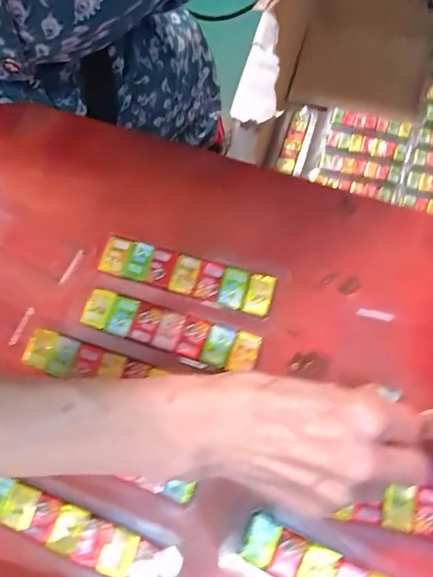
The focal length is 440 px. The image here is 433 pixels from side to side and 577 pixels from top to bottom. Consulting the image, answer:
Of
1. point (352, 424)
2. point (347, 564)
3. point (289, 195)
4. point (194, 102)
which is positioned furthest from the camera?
point (194, 102)

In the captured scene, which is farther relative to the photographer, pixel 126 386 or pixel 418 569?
pixel 418 569

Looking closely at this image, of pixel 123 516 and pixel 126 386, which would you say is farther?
pixel 123 516

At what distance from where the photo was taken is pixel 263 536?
0.827ft

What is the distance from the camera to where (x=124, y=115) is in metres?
0.376

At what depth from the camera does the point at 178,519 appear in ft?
0.847

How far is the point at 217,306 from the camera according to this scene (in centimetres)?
29.0

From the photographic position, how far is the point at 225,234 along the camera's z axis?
0.304 meters

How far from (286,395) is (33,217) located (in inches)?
9.15

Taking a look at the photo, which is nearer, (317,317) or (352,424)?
(352,424)

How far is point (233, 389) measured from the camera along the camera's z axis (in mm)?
213

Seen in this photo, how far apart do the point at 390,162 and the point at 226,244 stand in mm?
479

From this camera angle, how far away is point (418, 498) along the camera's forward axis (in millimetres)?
250

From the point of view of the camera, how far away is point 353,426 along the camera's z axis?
0.195 meters

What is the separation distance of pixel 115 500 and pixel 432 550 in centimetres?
18.6

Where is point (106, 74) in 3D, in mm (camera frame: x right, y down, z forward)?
(-98, -189, 392)

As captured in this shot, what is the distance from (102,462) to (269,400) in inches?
3.30

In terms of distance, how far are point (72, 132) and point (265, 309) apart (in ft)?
0.679

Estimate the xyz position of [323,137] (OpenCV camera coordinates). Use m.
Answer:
(0.170, -0.240, 0.710)

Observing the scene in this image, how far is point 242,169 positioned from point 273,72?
15.4 cm

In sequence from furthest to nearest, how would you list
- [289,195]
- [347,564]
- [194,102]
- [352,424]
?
[194,102], [289,195], [347,564], [352,424]

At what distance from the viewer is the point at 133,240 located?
304 mm

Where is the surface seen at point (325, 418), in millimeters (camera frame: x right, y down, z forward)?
(50, 60, 201)
